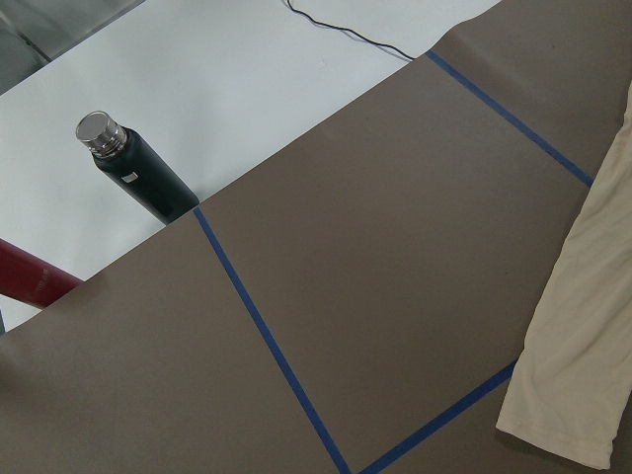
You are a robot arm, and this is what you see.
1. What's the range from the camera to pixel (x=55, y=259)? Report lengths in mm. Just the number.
799
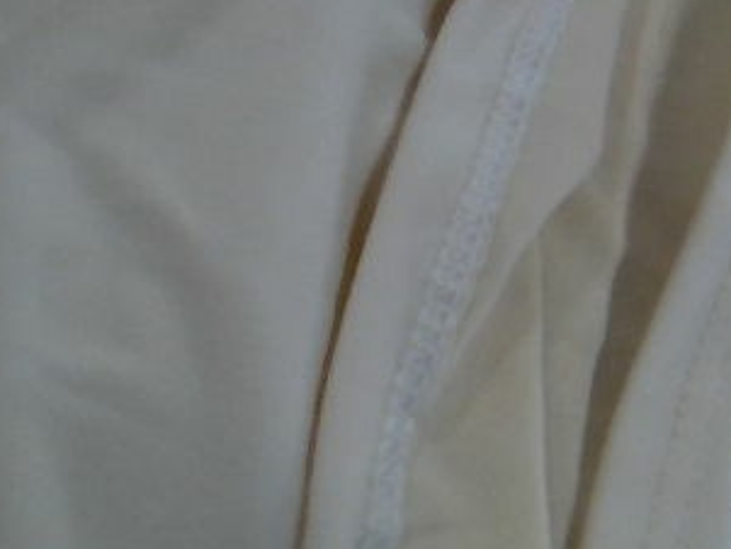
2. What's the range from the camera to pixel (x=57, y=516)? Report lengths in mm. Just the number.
145
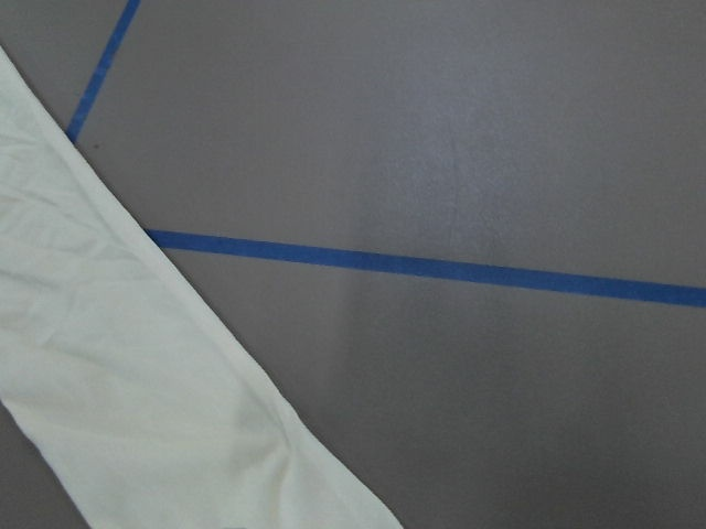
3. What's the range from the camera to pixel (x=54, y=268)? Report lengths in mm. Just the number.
284
